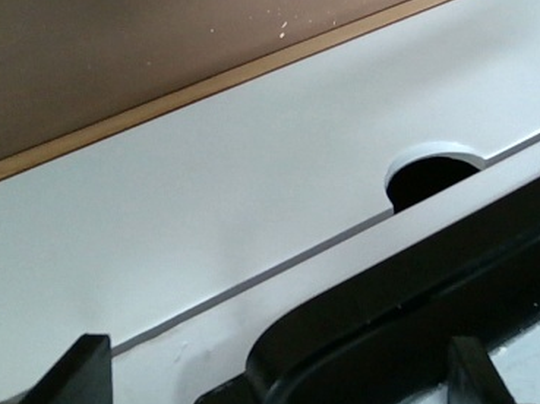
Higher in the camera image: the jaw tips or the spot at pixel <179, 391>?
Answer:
the jaw tips
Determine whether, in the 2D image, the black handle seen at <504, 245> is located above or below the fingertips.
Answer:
above
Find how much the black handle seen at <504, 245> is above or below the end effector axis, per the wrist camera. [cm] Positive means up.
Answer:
2.9
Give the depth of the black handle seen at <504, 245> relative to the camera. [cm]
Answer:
16.5
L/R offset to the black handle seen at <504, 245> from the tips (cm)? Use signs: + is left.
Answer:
-6.5
